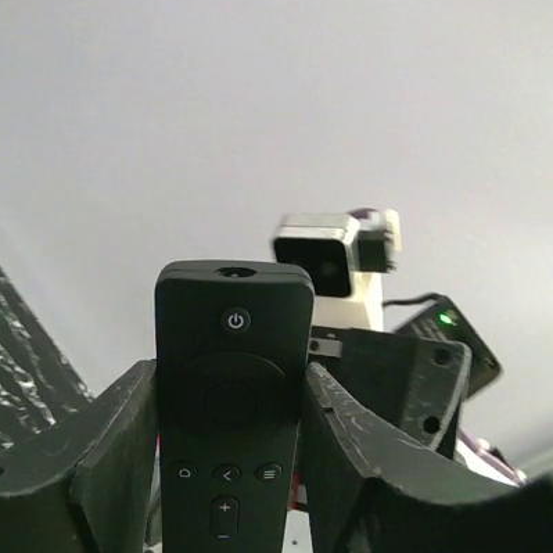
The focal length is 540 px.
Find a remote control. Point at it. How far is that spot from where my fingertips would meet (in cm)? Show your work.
Where the fingertips would meet: at (226, 376), depth ≈ 14.9 cm
Remote control: at (233, 320), depth ≈ 13.2 cm
Ahead = object depth − fingertip depth = 13.2 − 14.9 = -1.7 cm
Right of the fingertips ≈ 0.2 cm
Down from the fingertips ≈ -1.6 cm
Distance = √(ahead² + right² + down²) = √((-1.7)² + 0.2² + (-1.6)²) = 2.3 cm
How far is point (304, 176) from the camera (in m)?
0.74
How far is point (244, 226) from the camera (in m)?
0.77
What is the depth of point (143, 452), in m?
0.13
